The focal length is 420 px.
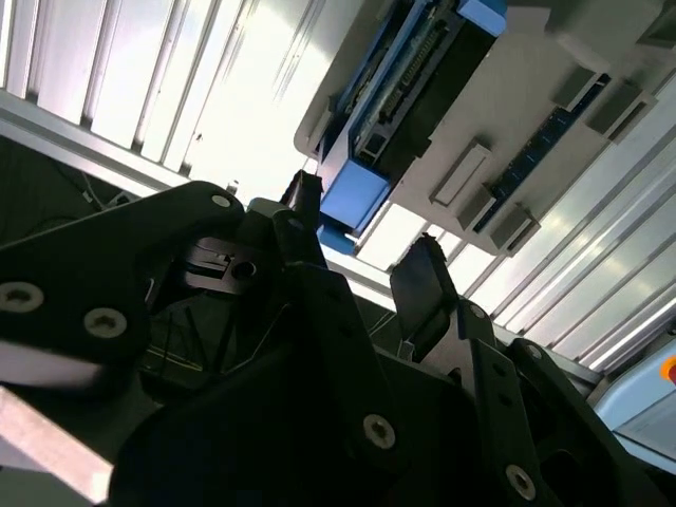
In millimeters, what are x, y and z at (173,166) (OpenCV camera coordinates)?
(-131, -69, 336)

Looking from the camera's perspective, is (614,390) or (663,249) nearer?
(663,249)

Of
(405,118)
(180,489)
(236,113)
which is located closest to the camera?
(180,489)

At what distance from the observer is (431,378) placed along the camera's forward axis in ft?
0.298

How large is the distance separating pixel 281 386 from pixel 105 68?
0.314m

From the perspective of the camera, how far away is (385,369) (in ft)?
0.285

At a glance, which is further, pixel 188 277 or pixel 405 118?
pixel 405 118

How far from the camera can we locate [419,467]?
69 mm

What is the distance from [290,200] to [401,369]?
0.071m

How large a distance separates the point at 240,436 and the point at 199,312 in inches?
55.22

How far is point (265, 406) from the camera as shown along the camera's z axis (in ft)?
0.225

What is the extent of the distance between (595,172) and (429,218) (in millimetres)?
137

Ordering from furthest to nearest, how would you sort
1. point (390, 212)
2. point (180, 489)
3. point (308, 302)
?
1. point (390, 212)
2. point (308, 302)
3. point (180, 489)

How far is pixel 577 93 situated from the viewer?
0.903 feet

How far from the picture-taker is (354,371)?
71 mm

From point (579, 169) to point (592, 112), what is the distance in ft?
0.148

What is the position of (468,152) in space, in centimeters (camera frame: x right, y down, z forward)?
(9.8, -7.3, 31.1)

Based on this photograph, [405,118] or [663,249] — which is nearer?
[405,118]

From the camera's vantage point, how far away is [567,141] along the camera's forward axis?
31.4 centimetres

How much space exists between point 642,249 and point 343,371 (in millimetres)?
408

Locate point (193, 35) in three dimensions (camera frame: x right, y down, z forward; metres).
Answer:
(-0.098, -0.149, 0.286)

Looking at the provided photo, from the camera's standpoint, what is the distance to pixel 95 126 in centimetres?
31.8

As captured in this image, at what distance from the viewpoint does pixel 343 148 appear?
7.19 inches
